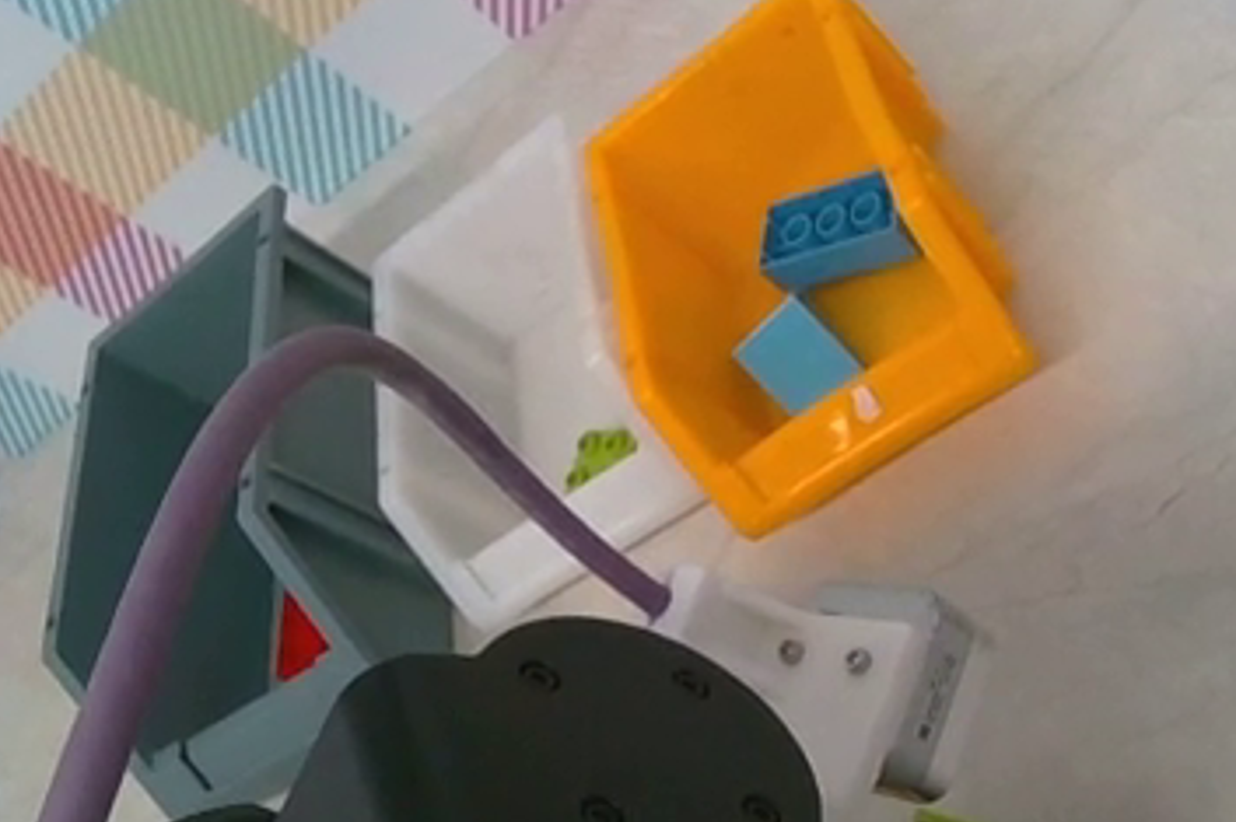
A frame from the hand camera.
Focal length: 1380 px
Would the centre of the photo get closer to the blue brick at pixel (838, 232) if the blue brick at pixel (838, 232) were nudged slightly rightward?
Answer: no
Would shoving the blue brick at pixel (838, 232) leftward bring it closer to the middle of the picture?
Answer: yes
